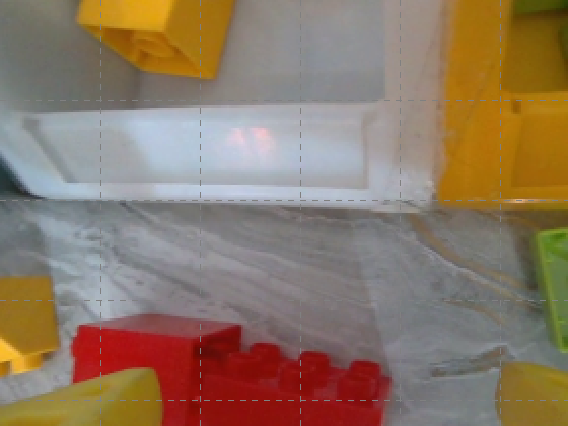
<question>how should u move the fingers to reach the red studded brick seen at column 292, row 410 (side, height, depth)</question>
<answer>Left: 0.9 cm, then down: 1.3 cm, then forward: 0.5 cm.</answer>
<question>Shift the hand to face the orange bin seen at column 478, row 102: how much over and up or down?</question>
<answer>Right: 2.8 cm, then up: 6.0 cm.</answer>
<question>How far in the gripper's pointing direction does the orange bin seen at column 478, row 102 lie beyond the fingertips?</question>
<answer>Roughly 1.2 cm.</answer>
